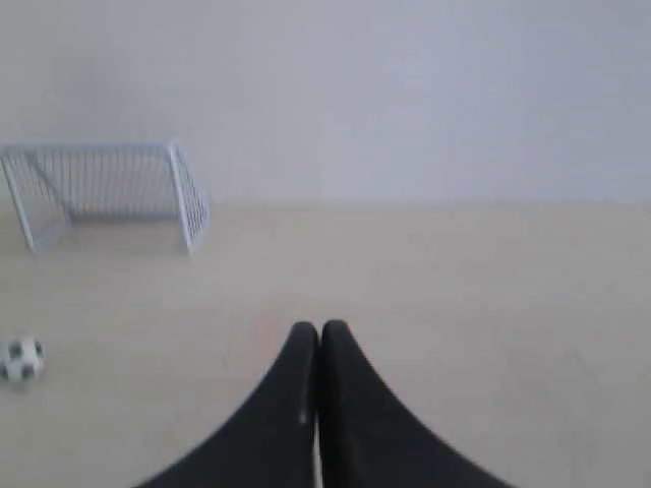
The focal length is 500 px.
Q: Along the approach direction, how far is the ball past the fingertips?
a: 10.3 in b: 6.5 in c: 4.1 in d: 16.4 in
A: a
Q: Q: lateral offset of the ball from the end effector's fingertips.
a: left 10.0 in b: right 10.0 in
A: a
